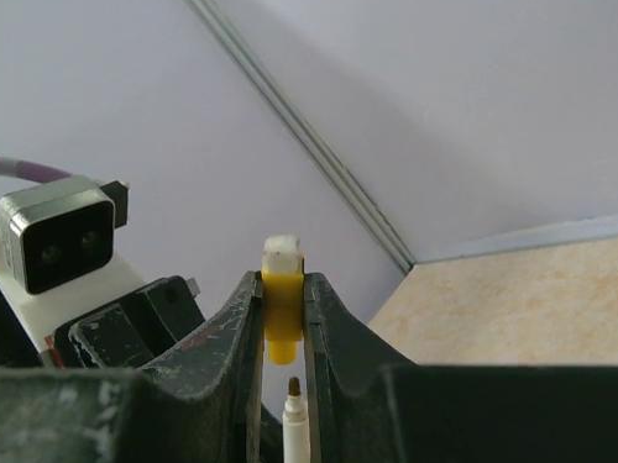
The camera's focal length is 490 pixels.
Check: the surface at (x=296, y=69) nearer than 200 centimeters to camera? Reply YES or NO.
YES
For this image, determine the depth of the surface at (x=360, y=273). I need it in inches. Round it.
The depth is 39 inches.
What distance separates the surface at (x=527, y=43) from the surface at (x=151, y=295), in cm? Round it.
It's about 56 centimeters.
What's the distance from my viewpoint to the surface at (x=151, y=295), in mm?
The camera is 216 millimeters from the surface at (x=151, y=295).
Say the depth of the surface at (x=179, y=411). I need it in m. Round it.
That's 0.04 meters.
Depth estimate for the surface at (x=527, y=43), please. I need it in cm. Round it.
I'd say 58 centimeters.
